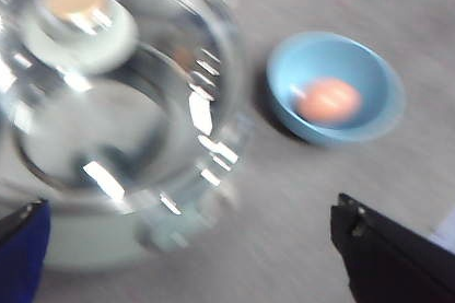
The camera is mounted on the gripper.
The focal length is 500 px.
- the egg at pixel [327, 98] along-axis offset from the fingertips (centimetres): 33.0
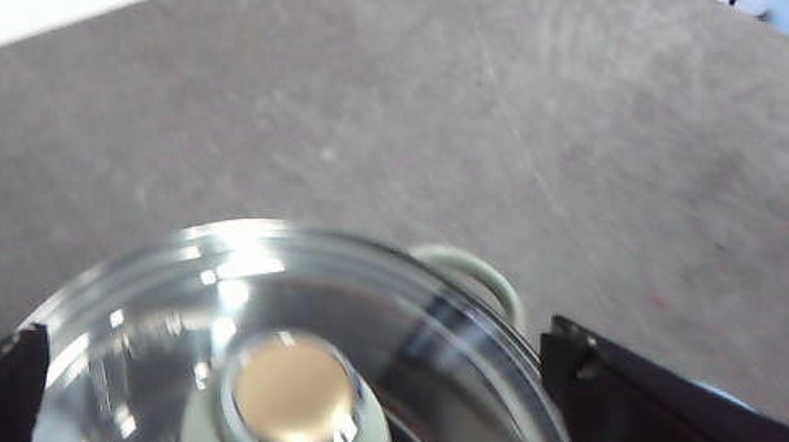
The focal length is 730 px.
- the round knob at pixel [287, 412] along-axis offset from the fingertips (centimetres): 8.1
